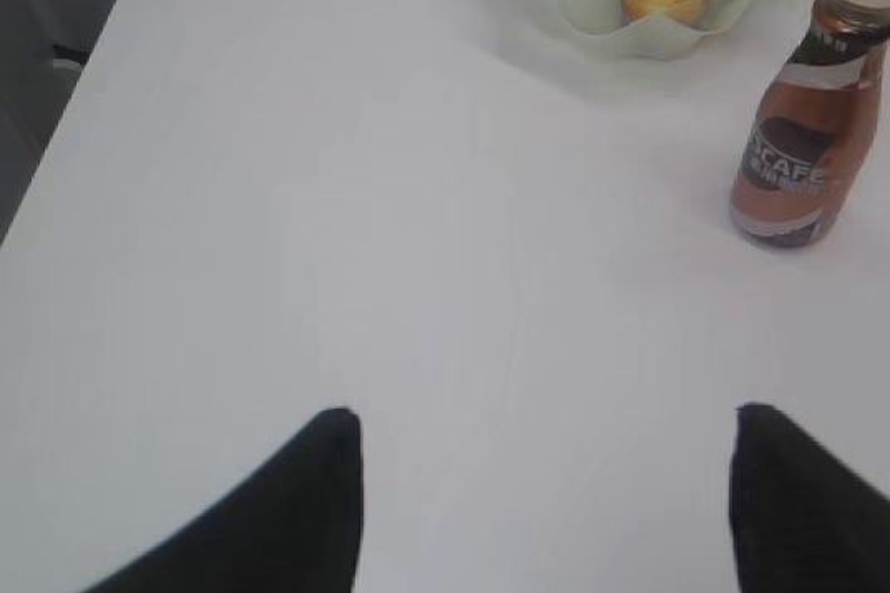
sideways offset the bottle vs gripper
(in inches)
right by 4.9
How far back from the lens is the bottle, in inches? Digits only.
14.5
